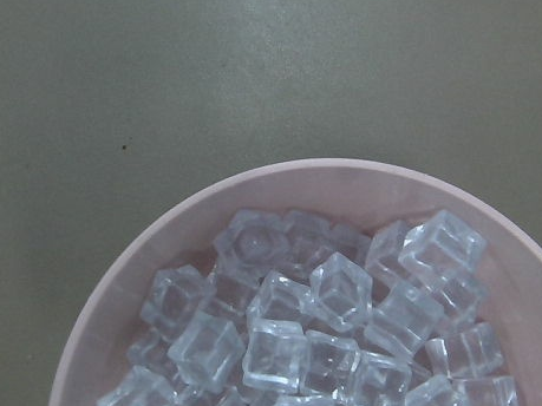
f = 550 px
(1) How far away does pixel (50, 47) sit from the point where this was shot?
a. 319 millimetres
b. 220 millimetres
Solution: a
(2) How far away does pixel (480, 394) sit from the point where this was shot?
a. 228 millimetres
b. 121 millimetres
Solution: a
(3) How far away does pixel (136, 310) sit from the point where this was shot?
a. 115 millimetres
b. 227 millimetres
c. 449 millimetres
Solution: b
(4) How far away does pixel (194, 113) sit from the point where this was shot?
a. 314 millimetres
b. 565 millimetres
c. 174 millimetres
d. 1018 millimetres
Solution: a
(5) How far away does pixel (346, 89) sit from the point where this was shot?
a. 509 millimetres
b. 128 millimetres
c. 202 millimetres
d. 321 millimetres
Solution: d
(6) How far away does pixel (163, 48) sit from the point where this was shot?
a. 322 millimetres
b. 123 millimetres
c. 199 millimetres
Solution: a
